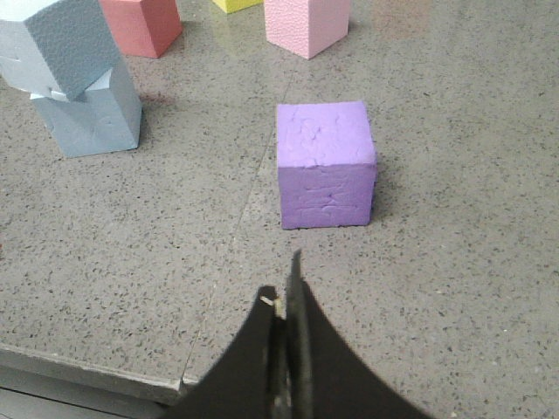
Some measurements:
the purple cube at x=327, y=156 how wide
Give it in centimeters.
About 5.6 cm
